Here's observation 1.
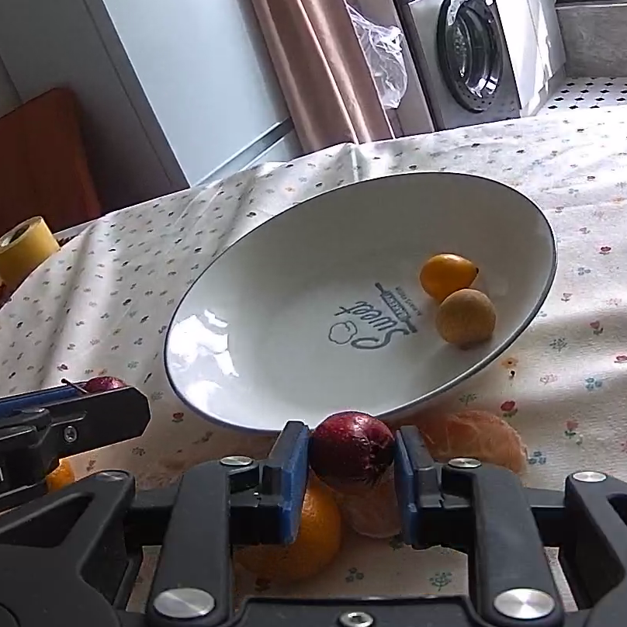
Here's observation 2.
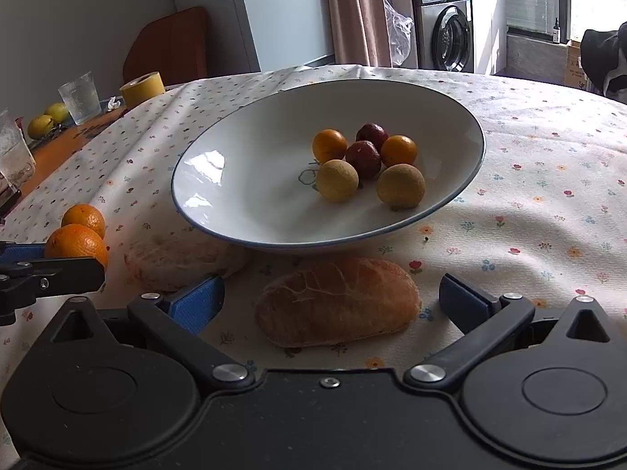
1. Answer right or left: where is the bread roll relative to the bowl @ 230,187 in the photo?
right
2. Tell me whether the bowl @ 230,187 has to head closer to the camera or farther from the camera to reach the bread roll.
closer
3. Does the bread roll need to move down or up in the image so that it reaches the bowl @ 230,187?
up
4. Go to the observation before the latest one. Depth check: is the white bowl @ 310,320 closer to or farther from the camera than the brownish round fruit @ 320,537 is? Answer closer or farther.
farther
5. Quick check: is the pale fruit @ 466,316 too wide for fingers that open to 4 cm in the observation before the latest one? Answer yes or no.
no
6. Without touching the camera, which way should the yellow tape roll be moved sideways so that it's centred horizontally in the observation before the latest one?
right
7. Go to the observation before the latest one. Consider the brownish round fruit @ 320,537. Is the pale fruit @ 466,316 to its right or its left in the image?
right
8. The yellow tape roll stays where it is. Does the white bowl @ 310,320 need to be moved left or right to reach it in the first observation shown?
left
